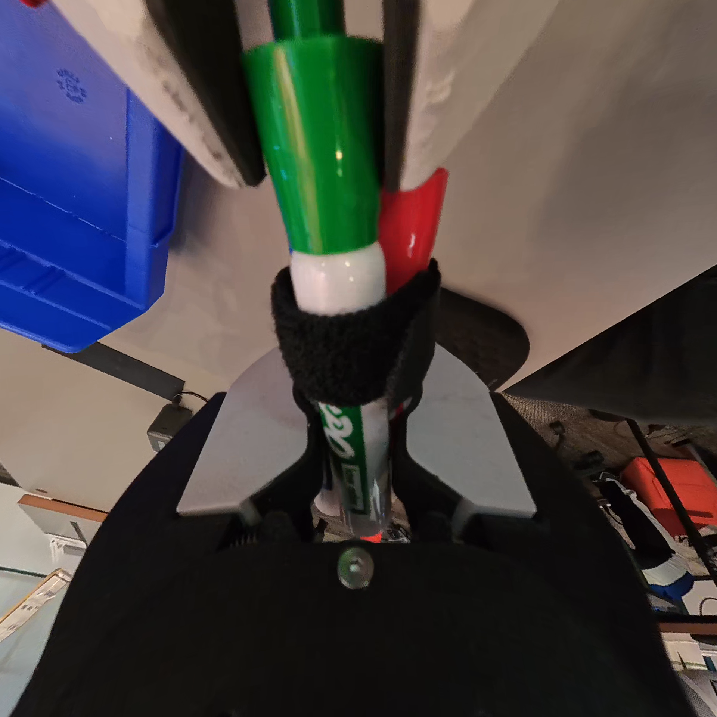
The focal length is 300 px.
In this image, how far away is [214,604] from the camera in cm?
4.8

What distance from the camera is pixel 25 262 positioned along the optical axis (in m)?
0.20

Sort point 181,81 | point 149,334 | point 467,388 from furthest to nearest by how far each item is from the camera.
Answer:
point 149,334 > point 467,388 > point 181,81

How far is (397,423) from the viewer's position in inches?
3.26

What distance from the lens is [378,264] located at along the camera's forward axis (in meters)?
0.05

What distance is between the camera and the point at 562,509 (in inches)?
2.42

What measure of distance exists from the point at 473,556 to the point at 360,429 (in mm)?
33

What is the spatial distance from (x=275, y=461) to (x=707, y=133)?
26.4 centimetres

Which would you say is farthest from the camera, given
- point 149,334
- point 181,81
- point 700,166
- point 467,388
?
point 149,334

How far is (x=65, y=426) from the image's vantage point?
63.2 centimetres

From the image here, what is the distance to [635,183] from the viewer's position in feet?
0.58

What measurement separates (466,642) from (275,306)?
0.208 feet

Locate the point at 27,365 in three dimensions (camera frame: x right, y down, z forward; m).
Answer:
(-0.530, 0.012, 0.481)

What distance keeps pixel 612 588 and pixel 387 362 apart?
0.06m

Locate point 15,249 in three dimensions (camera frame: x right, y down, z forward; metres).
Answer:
(-0.231, -0.073, 0.203)

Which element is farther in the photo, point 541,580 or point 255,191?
point 255,191

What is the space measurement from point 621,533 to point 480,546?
7.336ft

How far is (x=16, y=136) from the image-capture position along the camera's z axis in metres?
0.20

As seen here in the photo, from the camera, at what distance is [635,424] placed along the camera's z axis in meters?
1.28

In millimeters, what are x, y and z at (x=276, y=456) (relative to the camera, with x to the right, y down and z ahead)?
(-20, 24, 73)

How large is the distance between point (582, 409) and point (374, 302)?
176.7 cm

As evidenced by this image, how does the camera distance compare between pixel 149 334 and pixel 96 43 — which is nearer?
pixel 96 43

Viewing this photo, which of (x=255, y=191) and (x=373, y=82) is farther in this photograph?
(x=255, y=191)
